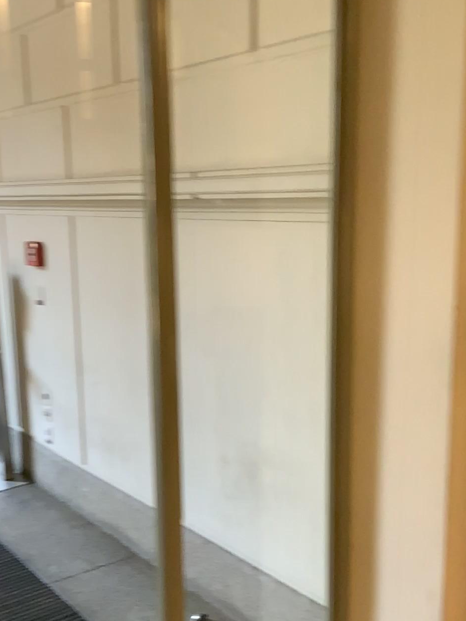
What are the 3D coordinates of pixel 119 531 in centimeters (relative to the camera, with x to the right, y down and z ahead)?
(-58, 112, 396)

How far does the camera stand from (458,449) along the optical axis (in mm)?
2226

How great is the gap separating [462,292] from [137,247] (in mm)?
1875

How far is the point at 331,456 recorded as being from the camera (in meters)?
2.49

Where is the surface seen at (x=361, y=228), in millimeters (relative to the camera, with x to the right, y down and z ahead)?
(373, -237, 2345)

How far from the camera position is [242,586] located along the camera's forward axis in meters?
3.11

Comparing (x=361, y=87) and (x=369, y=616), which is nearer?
(x=361, y=87)

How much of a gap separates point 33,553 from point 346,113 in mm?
2675

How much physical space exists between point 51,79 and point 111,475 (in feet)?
6.43

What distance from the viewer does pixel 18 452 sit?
15.6ft

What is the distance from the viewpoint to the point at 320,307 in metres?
2.63

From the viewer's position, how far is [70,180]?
383 cm

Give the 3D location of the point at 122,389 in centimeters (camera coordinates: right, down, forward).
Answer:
(-52, 37, 371)

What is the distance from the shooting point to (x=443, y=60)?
83.1 inches

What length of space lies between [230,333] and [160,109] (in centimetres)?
93

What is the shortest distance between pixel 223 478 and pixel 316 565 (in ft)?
1.80

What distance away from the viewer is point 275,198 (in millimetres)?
2697

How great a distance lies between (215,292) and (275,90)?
0.79 metres

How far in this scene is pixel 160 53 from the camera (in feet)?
10.5
